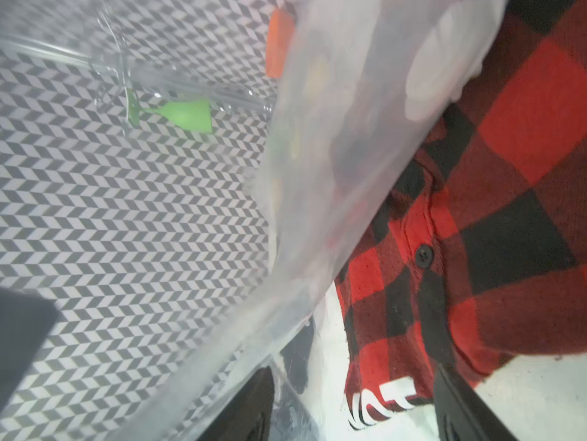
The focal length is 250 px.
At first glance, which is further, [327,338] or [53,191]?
[53,191]

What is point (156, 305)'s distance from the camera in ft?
2.220

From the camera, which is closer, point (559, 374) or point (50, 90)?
point (559, 374)

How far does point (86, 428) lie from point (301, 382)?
0.555m

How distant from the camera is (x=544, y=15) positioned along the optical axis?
0.106 m

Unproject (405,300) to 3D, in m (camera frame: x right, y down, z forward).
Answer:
(0.080, 0.053, 0.169)

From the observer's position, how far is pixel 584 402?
9.9 cm

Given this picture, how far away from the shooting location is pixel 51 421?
585 mm

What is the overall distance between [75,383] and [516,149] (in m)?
0.842

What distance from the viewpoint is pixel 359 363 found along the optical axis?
208 mm

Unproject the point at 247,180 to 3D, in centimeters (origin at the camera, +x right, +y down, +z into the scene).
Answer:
(-13.1, -10.9, 76.7)

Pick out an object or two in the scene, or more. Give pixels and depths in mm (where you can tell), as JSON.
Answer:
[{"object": "vacuum bag", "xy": [329, 153]}, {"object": "folded shirt", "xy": [542, 192], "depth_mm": 103}]

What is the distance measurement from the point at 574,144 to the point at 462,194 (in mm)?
48

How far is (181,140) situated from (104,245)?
0.297 metres

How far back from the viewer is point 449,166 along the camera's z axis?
0.466ft

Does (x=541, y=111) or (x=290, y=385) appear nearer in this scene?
(x=541, y=111)

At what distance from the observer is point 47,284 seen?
0.592m

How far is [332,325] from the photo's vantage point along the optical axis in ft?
1.027
